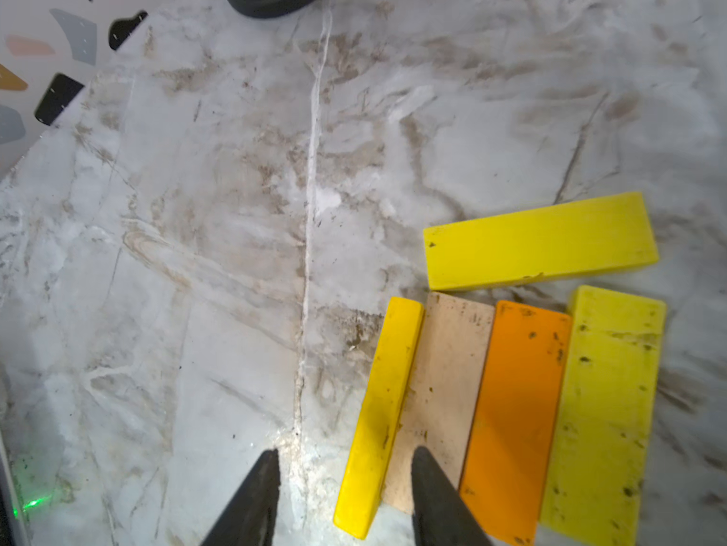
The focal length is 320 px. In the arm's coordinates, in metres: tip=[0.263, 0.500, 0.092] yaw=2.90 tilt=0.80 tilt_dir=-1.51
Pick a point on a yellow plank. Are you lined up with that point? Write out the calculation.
Yellow plank: at (376, 427)
Spot straight below the gripper: (377, 445)
Offset right in the picture ≈ 0.000 m
Offset up in the picture ≈ 0.006 m
Picture right, in the arm's axes = (cos(yaw), sin(yaw)) = (cos(2.90), sin(2.90)) = (-0.971, 0.239)
Picture up, in the arm's axes = (-sin(yaw), cos(yaw)) = (-0.239, -0.971)
Move = offset right × picture right + offset up × picture up = 0.000 × (-0.971, 0.239) + 0.006 × (-0.239, -0.971) = (-0.001, -0.006) m
Goal = tip + move = (0.263, 0.500) + (-0.001, -0.006) = (0.262, 0.494) m
Length of the move = √((-0.001)² + (-0.006)²) = 0.006 m
Lined up (within 0.02 m)? 0.006 < 0.02, so yes
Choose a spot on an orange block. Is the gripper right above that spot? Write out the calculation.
Orange block: at (503, 479)
Spot straight below the gripper: (377, 445)
Offset right in the picture ≈ 0.048 m
Offset up in the picture ≈ -0.012 m
Picture right, in the arm's axes = (cos(yaw), sin(yaw)) = (cos(2.90), sin(2.90)) = (-0.971, 0.239)
Picture up, in the arm's axes = (-sin(yaw), cos(yaw)) = (-0.239, -0.971)
Move = offset right × picture right + offset up × picture up = 0.048 × (-0.971, 0.239) + (-0.012) × (-0.239, -0.971) = (-0.044, 0.023) m
Goal = tip + move = (0.263, 0.500) + (-0.044, 0.023) = (0.219, 0.523) m
Length of the move = √((-0.044)² + 0.023²) = 0.050 m
Lined up (within 0.02 m)? 0.050 ≥ 0.02, so no
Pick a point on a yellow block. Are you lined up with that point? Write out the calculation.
Yellow block: at (592, 495)
Spot straight below the gripper: (377, 445)
Offset right in the picture ≈ 0.079 m
Offset up in the picture ≈ -0.014 m
Picture right, in the arm's axes = (cos(yaw), sin(yaw)) = (cos(2.90), sin(2.90)) = (-0.971, 0.239)
Picture up, in the arm's axes = (-sin(yaw), cos(yaw)) = (-0.239, -0.971)
Move = offset right × picture right + offset up × picture up = 0.079 × (-0.971, 0.239) + (-0.014) × (-0.239, -0.971) = (-0.073, 0.032) m
Goal = tip + move = (0.263, 0.500) + (-0.073, 0.032) = (0.190, 0.532) m
Length of the move = √((-0.073)² + 0.032²) = 0.080 m
Lined up (within 0.02 m)? 0.080 ≥ 0.02, so no
